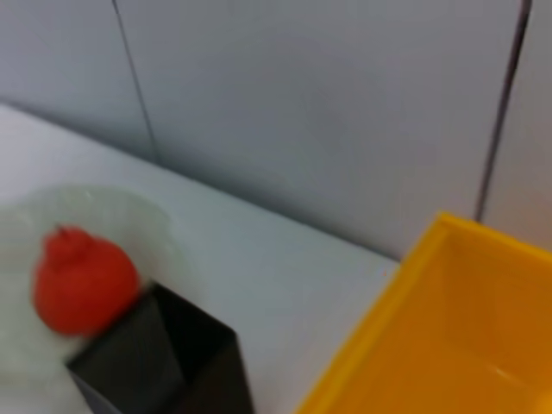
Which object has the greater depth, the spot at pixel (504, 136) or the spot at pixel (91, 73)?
spot at pixel (91, 73)
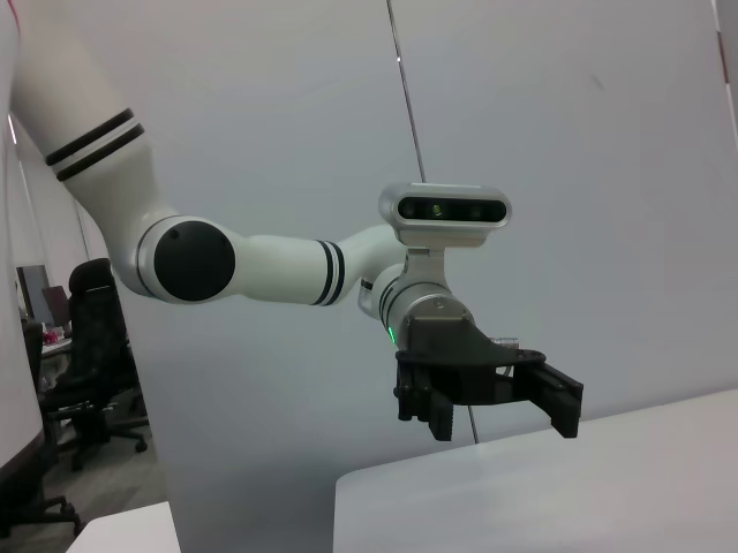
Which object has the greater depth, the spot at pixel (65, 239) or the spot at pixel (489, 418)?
spot at pixel (65, 239)
